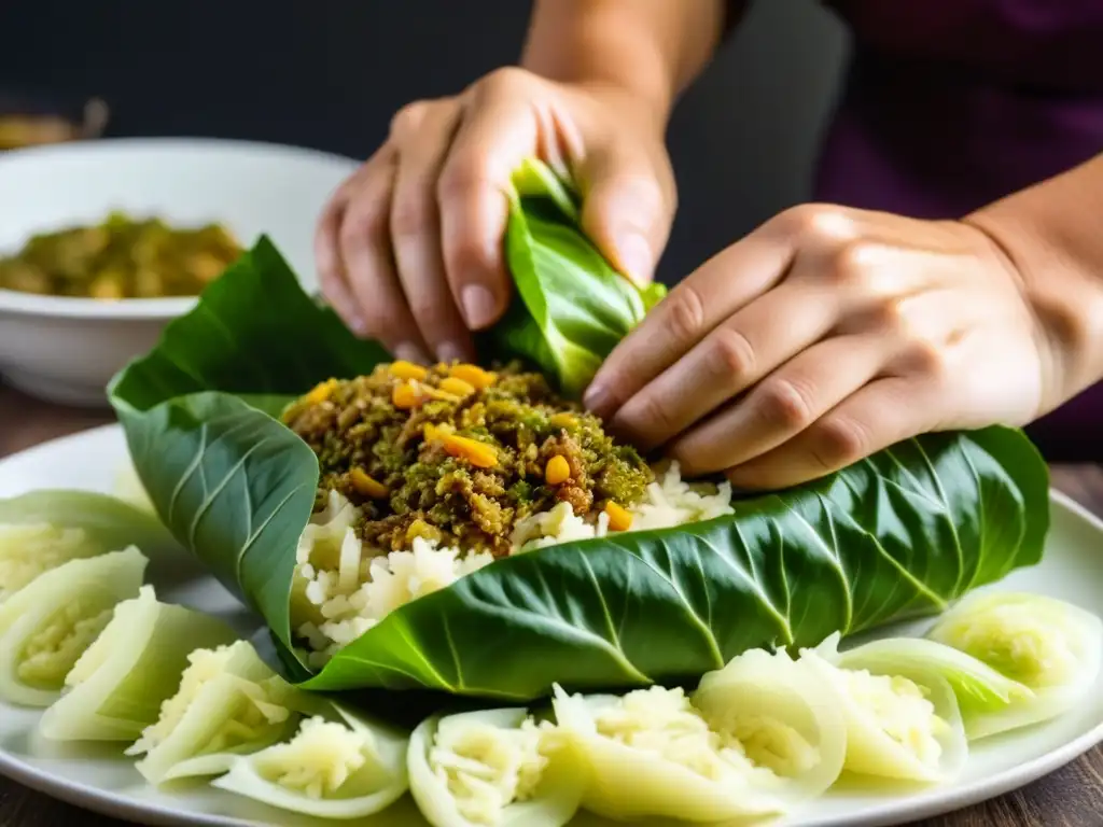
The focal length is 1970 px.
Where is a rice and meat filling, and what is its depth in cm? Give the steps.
Pixel: (456, 488)
Endpoints: (310, 520), (727, 485)
Span in pixels = √((727 − 310)² + (520 − 485)²) = 418 px
Physical span ≈ 12.6 cm
Depth = focal length × physical span / span in pixels = 1970 × 12.6 / 418 = 59.4 cm
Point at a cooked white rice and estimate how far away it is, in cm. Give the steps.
Pixel: (423, 569)
Endpoints: (294, 596), (728, 490)
Span in pixels = √((728 − 294)² + (596 − 490)²) = 447 px
Physical span ≈ 13.2 cm
Depth = focal length × physical span / span in pixels = 1970 × 13.2 / 447 = 58.2 cm
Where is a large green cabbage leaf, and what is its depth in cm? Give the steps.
Pixel: (573, 586)
Endpoints: (137, 460), (1037, 559)
Span in pixels = √((1037 − 137)² + (559 − 460)²) = 905 px
Physical span ≈ 27.9 cm
Depth = focal length × physical span / span in pixels = 1970 × 27.9 / 905 = 60.7 cm
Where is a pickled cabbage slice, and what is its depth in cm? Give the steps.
Pixel: (131, 670)
Endpoints: (50, 738), (197, 612)
Span in pixels = √((197 − 50)² + (738 − 612)²) = 194 px
Physical span ≈ 5.6 cm
Depth = focal length × physical span / span in pixels = 1970 × 5.6 / 194 = 56.9 cm
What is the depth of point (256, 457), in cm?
61.6
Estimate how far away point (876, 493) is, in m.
0.619
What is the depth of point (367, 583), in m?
0.574
